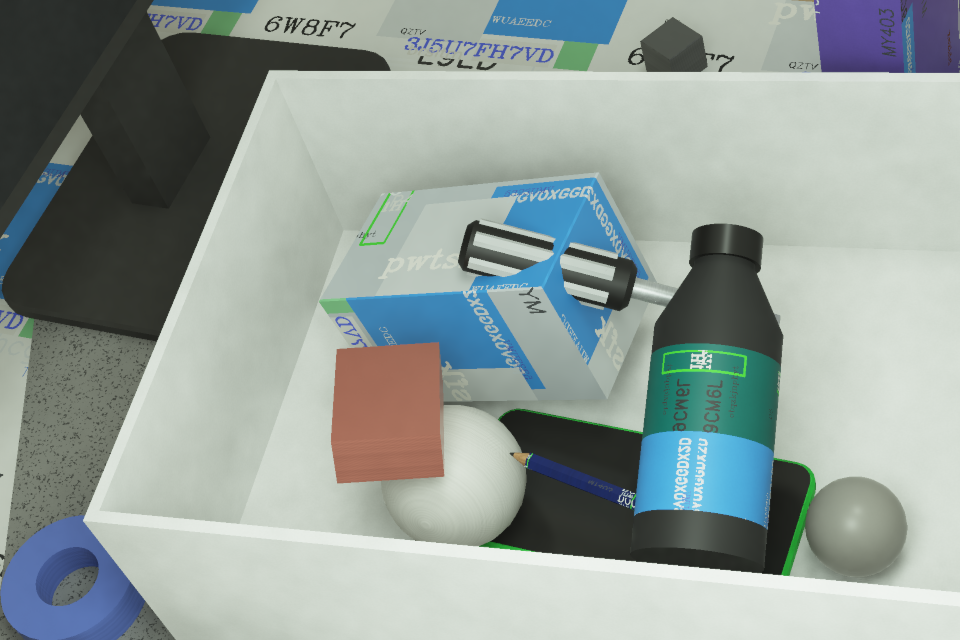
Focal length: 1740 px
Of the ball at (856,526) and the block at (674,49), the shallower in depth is the ball.
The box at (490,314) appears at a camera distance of 78 cm.
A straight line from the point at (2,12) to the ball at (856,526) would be 45 cm long.
